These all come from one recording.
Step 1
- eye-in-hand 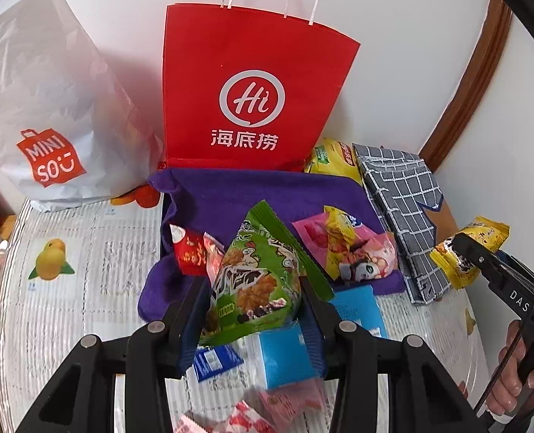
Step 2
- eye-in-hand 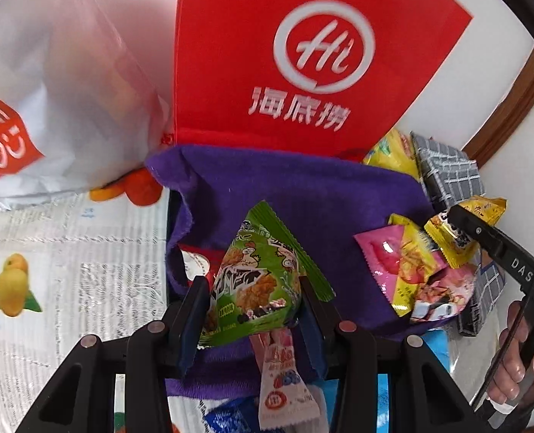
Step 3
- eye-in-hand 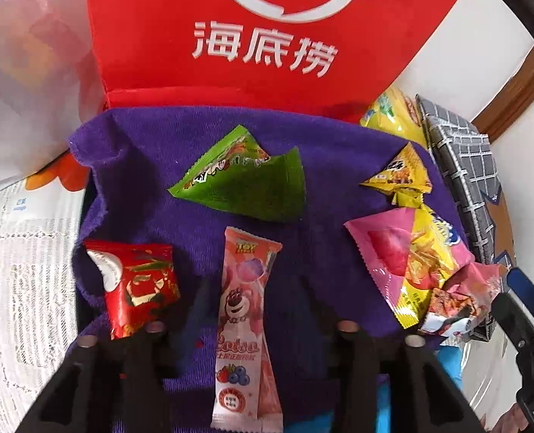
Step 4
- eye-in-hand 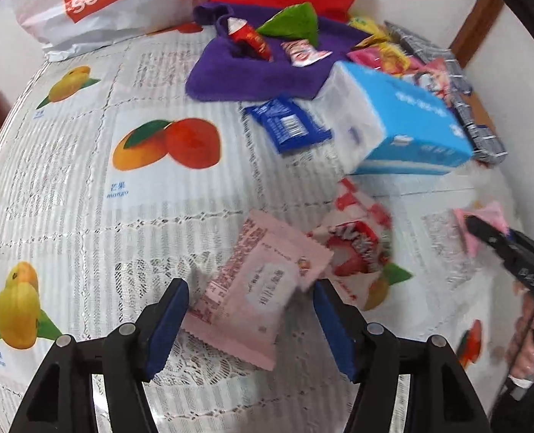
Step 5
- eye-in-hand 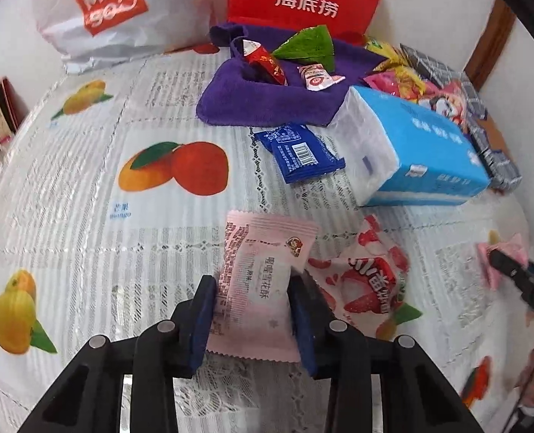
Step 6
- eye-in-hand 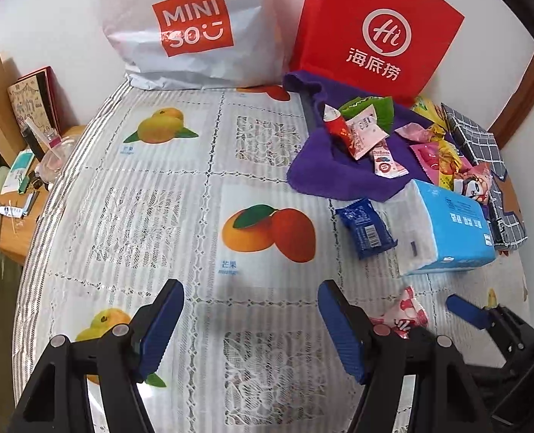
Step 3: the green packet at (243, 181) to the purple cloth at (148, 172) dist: 7.9 cm
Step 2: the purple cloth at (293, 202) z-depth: 24.7 cm
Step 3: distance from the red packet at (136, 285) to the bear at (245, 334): 5.8 cm
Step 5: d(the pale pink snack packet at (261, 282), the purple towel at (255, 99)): 13.9 cm
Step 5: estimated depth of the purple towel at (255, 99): 17.0 cm
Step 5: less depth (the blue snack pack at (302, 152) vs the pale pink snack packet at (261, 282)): the pale pink snack packet
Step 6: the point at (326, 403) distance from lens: 13.4 cm
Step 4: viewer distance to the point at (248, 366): 10.9 cm
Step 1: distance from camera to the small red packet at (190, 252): 25.1 cm
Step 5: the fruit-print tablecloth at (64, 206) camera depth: 12.6 cm
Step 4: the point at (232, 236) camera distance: 13.9 cm
